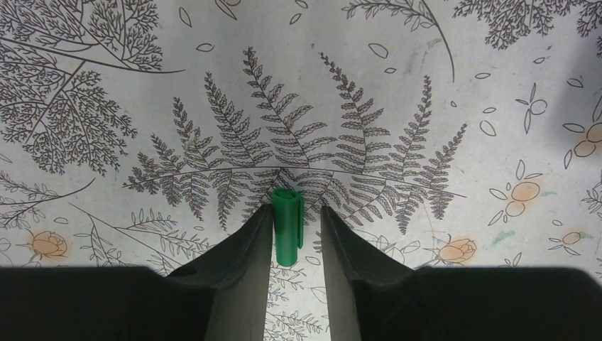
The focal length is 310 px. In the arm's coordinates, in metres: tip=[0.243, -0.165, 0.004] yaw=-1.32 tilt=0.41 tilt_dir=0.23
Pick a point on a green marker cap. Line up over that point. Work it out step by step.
Green marker cap: pixel (287, 200)
Spot straight below the gripper: (297, 212)
Error right in the image ~ -0.005 m
Error up in the image ~ 0.010 m
Image right, in the arm's axes = (cos(yaw), sin(yaw)) = (cos(-1.32), sin(-1.32)) = (0.248, -0.969)
Image up, in the arm's axes = (-sin(yaw), cos(yaw)) = (0.969, 0.248)
Move = error right * image right + error up * image up = -0.005 * (0.248, -0.969) + 0.010 * (0.969, 0.248) = (0.008, 0.007) m
Goal = tip + move = (0.243, -0.165) + (0.008, 0.007) = (0.251, -0.158) m
Length of the move = sqrt(0.008**2 + 0.007**2) = 0.011 m
Lined up before moving (within 0.02 m)? 0.011 < 0.02, so yes
